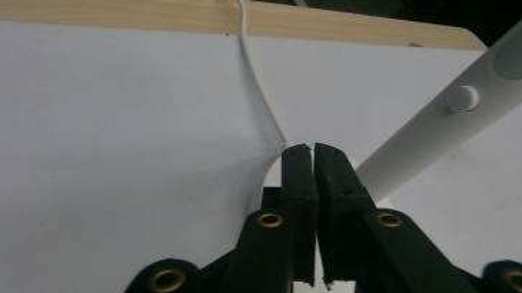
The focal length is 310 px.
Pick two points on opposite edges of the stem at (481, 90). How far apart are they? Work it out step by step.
True size ≈ 2.1 cm
Opposite edges: (464, 71), (503, 115)
Apparent size = sqrt((503 - 464)^2 + (115 - 71)^2) = 59 px
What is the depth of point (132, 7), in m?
0.289
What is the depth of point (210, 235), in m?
0.191
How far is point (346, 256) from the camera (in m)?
0.078
